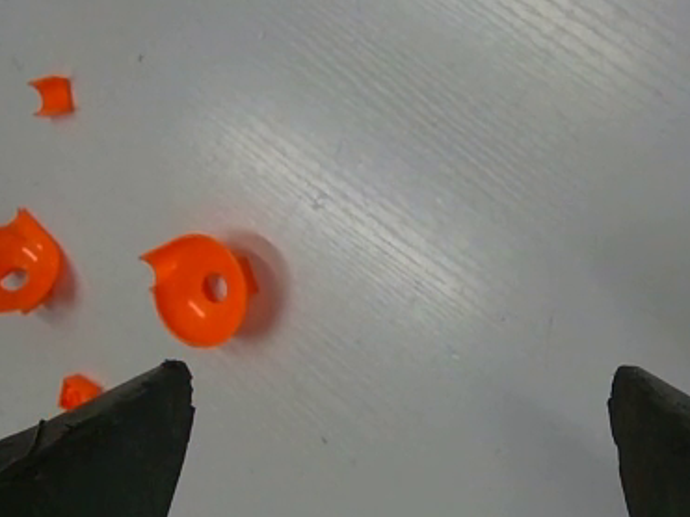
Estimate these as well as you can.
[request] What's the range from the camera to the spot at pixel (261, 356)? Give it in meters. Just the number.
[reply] 0.318
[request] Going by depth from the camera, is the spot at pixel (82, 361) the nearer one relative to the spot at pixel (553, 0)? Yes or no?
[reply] No.
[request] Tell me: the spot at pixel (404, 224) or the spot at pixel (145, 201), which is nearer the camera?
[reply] spot at pixel (404, 224)
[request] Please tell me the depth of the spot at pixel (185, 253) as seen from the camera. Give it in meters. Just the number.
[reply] 0.316
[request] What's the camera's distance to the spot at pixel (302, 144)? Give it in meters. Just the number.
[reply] 0.300
